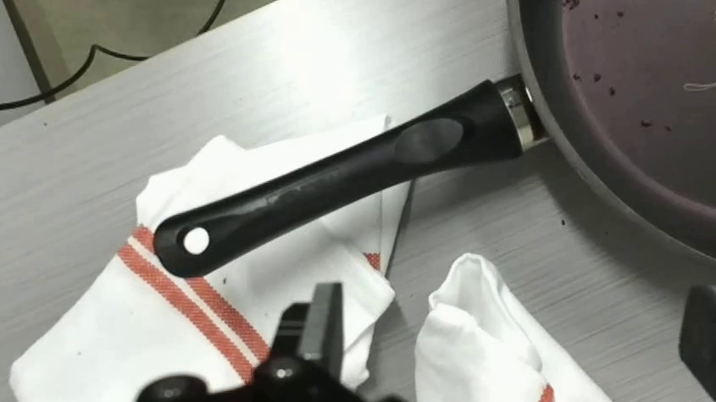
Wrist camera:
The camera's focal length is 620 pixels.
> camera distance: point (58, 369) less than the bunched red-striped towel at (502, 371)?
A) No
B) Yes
A) No
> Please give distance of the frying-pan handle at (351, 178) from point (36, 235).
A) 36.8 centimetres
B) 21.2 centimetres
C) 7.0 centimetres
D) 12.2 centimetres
B) 21.2 centimetres
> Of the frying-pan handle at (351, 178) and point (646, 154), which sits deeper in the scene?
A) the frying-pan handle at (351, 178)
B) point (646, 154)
B) point (646, 154)
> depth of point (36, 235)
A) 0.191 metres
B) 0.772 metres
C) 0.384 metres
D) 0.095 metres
C) 0.384 metres
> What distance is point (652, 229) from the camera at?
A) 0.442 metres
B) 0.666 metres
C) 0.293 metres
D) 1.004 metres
C) 0.293 metres
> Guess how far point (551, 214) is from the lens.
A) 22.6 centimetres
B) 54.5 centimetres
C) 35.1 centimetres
C) 35.1 centimetres
